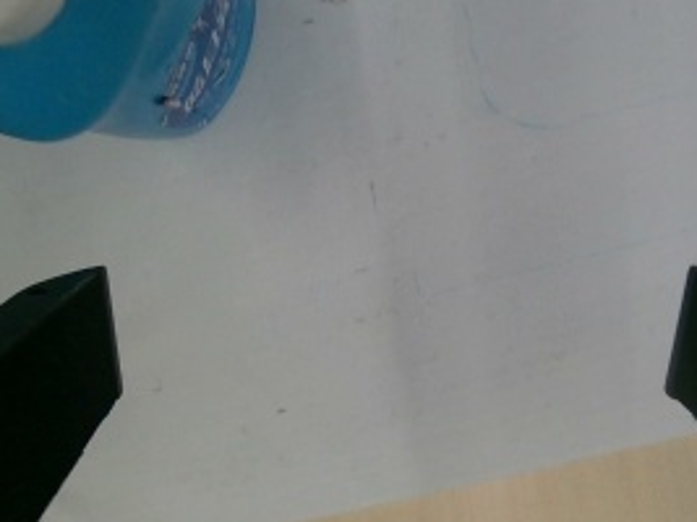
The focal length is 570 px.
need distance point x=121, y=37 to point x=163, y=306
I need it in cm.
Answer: 20.2 centimetres.
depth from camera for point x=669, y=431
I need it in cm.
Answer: 33.5 centimetres.
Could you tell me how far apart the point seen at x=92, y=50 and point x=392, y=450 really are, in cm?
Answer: 27.4 centimetres.
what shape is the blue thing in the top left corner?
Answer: rounded, like a cylinder
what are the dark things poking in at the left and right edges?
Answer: the gripper's fingers
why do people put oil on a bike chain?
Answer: it cuts down friction and wear and helps keep rust away.
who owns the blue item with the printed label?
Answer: i can't tell who owns it from a photo.
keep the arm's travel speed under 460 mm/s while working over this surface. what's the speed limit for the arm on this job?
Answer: the arm has to stay under 460 mm/s.
